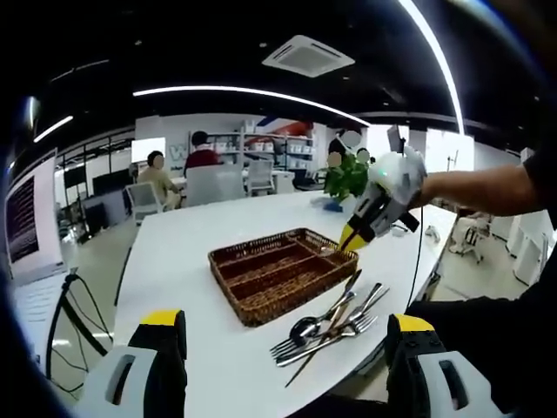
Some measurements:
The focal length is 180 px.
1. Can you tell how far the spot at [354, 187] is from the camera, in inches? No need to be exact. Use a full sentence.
The spot at [354, 187] sits 34 in from the camera.
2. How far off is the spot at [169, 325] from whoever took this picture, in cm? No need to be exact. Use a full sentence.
The distance between the lens and the spot at [169, 325] is 7 cm.
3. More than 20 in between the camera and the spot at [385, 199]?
No
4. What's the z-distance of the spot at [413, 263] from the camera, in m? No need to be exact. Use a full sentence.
The z-distance from the camera to the spot at [413, 263] is 0.52 m.
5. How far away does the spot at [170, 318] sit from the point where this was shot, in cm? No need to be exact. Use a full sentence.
In this image, the depth of the spot at [170, 318] is roughly 8 cm.
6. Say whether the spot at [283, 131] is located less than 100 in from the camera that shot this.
No
